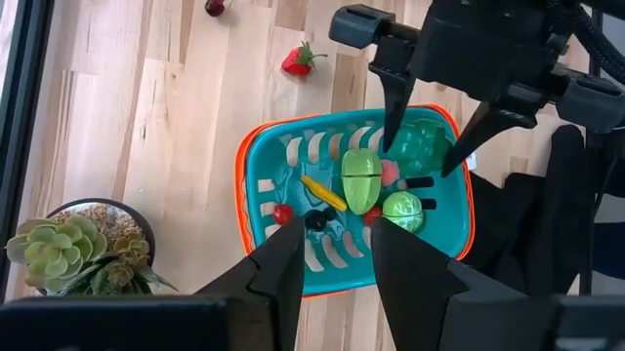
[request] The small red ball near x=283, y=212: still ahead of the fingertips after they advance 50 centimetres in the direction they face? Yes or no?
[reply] No
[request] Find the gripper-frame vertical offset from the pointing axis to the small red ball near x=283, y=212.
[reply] Down: 10.5 centimetres
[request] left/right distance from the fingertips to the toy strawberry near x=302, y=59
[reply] Left: 2.5 centimetres
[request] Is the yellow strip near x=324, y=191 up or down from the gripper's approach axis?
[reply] Down
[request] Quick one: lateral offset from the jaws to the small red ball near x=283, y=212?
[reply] Left: 4.6 centimetres
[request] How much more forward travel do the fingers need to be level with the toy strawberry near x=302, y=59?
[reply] 29.4 centimetres
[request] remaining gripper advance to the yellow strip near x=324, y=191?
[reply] 25.4 centimetres
